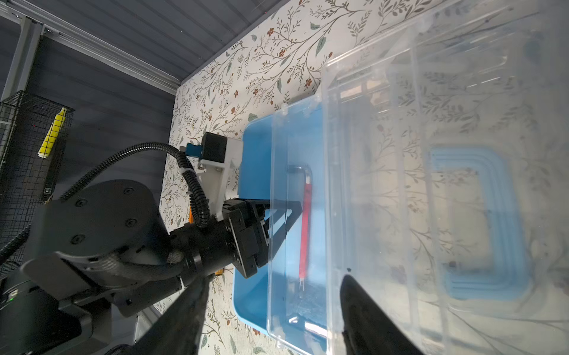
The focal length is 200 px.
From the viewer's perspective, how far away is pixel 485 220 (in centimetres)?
18.1

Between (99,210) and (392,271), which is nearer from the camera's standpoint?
(99,210)

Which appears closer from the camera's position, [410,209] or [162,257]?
[162,257]

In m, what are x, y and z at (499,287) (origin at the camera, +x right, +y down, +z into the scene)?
(0.192, 0.092, 0.170)

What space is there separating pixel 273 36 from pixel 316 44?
0.130 m

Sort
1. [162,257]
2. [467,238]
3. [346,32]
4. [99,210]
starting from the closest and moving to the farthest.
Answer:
1. [99,210]
2. [162,257]
3. [467,238]
4. [346,32]

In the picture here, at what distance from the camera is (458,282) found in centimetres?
18.6

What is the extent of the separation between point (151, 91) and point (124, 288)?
80.1 centimetres

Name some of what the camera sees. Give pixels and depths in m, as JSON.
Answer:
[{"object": "blue handle", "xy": [504, 221], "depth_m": 0.173}, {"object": "red-sleeved hex key", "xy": [304, 221], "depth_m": 0.296}]

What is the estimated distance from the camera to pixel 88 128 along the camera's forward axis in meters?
0.617

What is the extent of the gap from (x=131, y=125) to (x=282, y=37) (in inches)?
23.92

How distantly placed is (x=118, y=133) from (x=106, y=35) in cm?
27.4

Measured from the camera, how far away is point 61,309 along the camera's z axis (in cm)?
13.9

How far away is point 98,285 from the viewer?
0.146 meters

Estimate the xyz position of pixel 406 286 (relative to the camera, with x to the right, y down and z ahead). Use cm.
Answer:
(14.0, 11.3, 21.2)

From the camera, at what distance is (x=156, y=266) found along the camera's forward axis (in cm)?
15.6

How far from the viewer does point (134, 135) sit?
0.711 m

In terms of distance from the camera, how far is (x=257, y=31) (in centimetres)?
47.1
